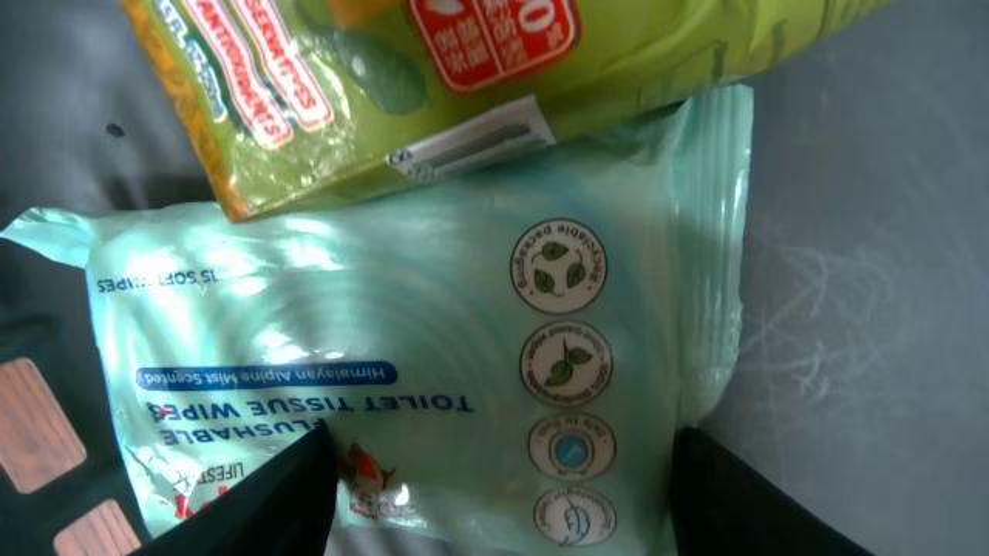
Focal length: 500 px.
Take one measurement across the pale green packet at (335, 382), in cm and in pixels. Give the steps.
Physical span ≈ 11.3 cm
Edge pixels: (114, 421), (738, 312)
Apparent span = sqrt((738 - 114)^2 + (421 - 312)^2) = 633 px
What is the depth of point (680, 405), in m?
0.082
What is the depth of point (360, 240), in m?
0.077
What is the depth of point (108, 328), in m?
0.088
